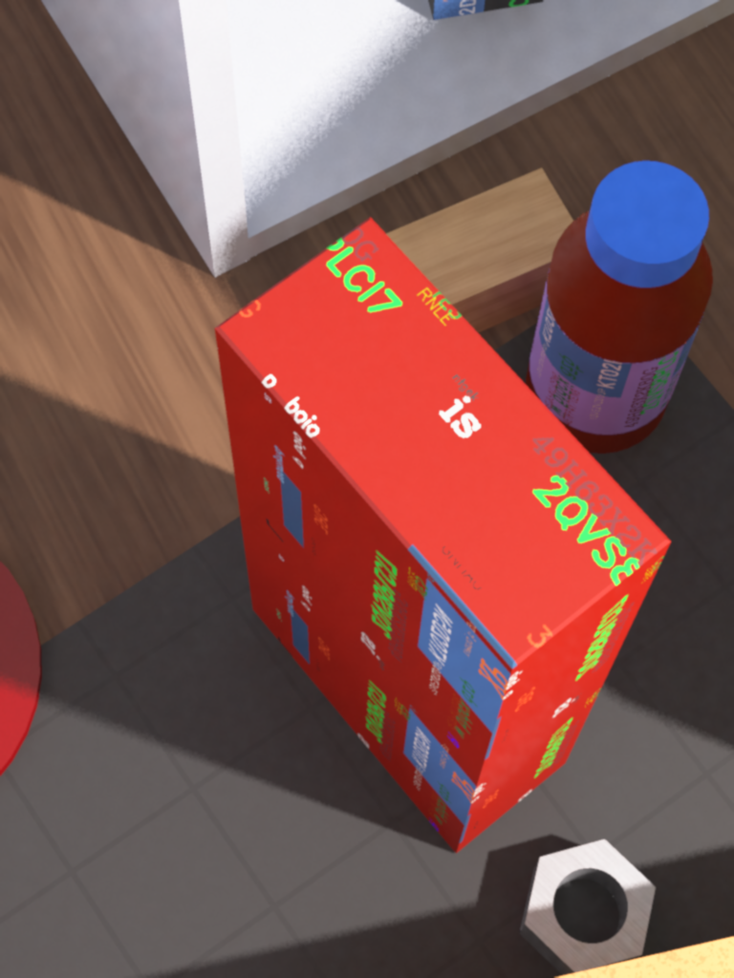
Q1. Tell me the distance from the camera to the nut at x=605, y=873. Roughly is fine. Tell me briefly.
A1. Looks like 52 cm.

Q2. How much is the distance from the box at x=424, y=530 to the nut at x=605, y=873? Roughly is fine. Tell me briefly.
A2. Best guess: 18 cm.

Q3. how much further back is the bottle at x=622, y=306 compared to the box at x=424, y=530
Roughly is fine. Tell me briefly.
A3. 13 cm more distance.

Q4. Please give distance of the point at x=292, y=222 from the bottle at x=622, y=306. Roughly is fine. Answer in a sentence.
A4. They're about 14 cm apart.

Q5. Are the camera and the point at x=292, y=222 separated by more than 80 cm? Write 1 for yes and 0 for no.
A5. 0

Q6. What is the distance between the point at x=293, y=832 and the point at x=462, y=823, measured point to point? Roughly is fine. Tell me briefly.
A6. approx 6 cm

Q7. What's the extra depth of the point at x=150, y=390 beyond the point at x=462, y=823? Roughly is fine. Tell me briefly.
A7. Roughly 9 cm.

